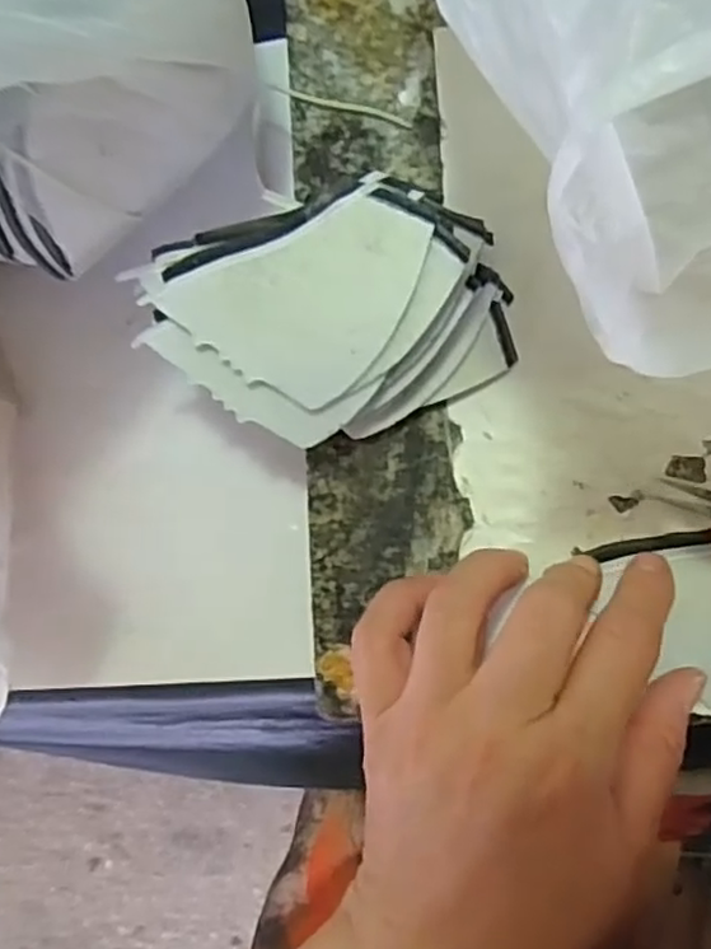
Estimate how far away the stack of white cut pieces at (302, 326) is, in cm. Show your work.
Edge pixels: (138, 342), (480, 219)
Actual size ~ 12.4 cm
Size in pixels = sqrt((480 - 138)**2 + (342 - 219)**2) = 363 px
Focal length ~ 820 px
Distance = focal length * actual size / size in pixels = 820 * 12.4 / 363 = 28.0 cm
